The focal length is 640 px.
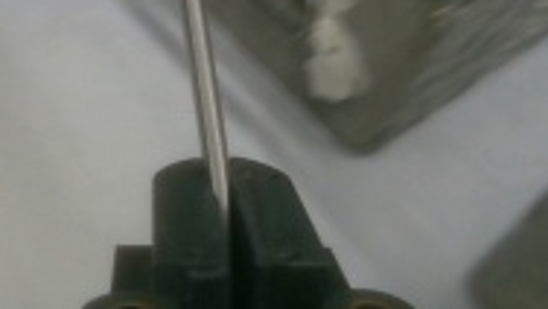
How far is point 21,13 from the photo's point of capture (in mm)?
249

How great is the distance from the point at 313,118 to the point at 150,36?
0.073 m

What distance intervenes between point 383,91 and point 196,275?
0.472 feet

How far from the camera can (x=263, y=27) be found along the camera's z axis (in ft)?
0.762

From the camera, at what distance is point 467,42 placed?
0.684 ft

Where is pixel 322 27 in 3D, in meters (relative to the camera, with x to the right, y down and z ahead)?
(0.014, -0.040, 0.206)

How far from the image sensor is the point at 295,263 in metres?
0.075

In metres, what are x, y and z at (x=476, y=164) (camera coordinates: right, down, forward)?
(0.070, 0.004, 0.240)

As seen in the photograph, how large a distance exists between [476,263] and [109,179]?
0.405 ft

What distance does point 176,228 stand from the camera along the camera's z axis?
81 millimetres

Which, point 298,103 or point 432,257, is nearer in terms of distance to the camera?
point 432,257

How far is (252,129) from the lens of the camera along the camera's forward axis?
233 millimetres

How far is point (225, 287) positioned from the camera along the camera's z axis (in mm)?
74

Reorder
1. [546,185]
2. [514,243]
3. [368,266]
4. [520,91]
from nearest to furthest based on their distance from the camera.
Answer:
1. [514,243]
2. [368,266]
3. [546,185]
4. [520,91]

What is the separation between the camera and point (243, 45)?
0.249m
